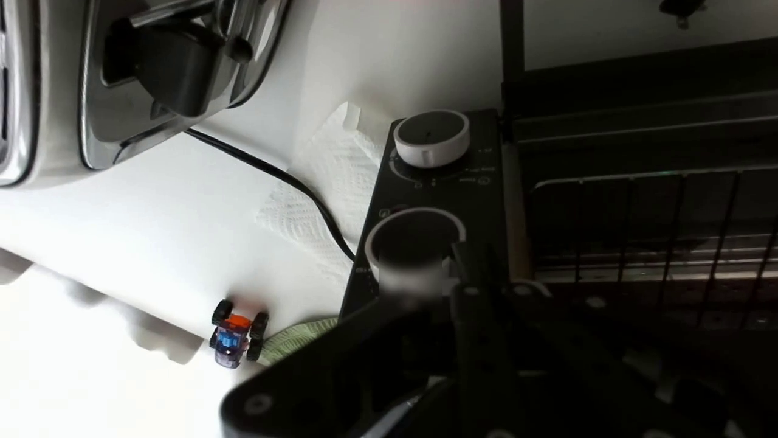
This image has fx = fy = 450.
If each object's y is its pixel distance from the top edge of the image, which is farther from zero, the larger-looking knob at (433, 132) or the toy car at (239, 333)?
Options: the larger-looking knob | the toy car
the toy car
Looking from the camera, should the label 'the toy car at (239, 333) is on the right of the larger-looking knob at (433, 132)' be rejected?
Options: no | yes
yes
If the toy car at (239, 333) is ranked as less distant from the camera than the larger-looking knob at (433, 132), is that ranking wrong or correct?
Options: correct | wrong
wrong
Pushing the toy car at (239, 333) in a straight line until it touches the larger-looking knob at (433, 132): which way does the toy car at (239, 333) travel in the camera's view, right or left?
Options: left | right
right
